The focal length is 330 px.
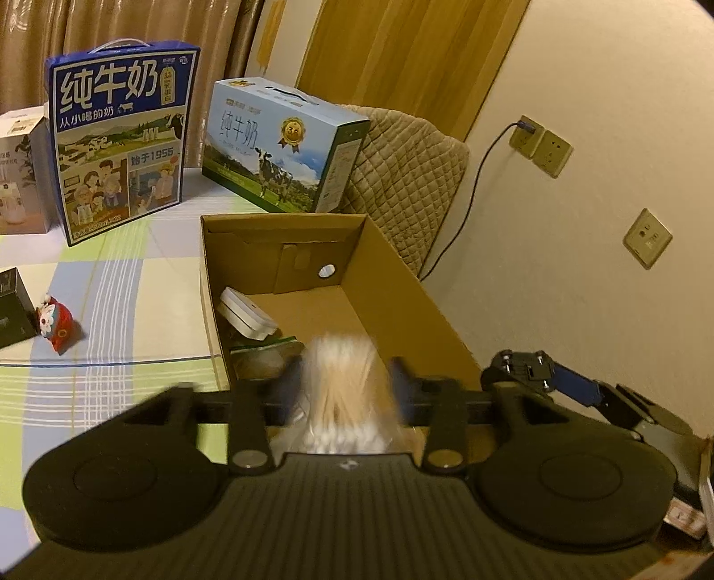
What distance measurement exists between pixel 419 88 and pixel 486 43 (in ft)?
0.774

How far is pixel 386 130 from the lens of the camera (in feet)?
2.286

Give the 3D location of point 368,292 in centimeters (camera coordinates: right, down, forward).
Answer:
(2.7, 1.4, 44.3)

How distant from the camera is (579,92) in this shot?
0.517 metres

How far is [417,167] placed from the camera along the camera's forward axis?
78.7cm

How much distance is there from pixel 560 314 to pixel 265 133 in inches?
27.99

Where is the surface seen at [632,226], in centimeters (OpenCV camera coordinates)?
(55.8, -10.9, 46.8)

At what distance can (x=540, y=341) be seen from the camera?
27.26 inches

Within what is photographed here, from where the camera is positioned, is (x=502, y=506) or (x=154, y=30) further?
(x=154, y=30)

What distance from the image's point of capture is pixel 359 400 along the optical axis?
14.74 inches

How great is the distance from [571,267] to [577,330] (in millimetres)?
139

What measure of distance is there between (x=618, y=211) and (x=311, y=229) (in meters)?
0.604

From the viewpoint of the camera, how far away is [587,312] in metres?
0.582

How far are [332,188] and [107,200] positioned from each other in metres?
0.379

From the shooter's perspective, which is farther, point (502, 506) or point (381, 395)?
point (381, 395)

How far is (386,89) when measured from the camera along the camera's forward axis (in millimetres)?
663

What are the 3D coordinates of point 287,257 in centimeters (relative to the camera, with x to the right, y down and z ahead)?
(-7.7, -3.2, 41.4)

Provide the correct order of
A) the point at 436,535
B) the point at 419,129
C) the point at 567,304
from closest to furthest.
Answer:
the point at 436,535
the point at 567,304
the point at 419,129

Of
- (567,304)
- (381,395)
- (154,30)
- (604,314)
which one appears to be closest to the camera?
(381,395)

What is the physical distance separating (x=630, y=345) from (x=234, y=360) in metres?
0.715

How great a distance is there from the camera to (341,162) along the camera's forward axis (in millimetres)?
538

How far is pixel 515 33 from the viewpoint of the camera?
61.6 centimetres

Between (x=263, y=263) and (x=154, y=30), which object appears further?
(x=154, y=30)
